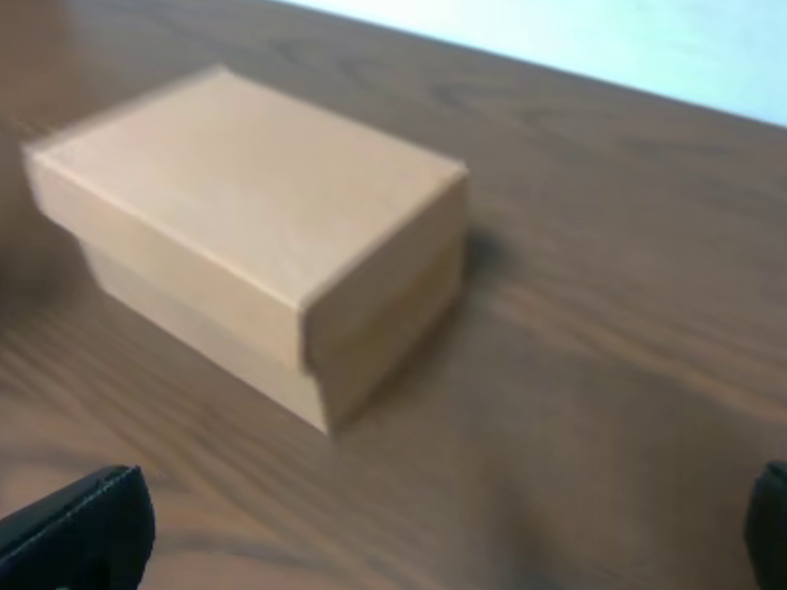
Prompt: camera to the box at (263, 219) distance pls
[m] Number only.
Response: 0.298

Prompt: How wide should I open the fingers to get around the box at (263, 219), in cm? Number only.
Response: 15.7

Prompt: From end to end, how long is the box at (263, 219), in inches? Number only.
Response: 8.7

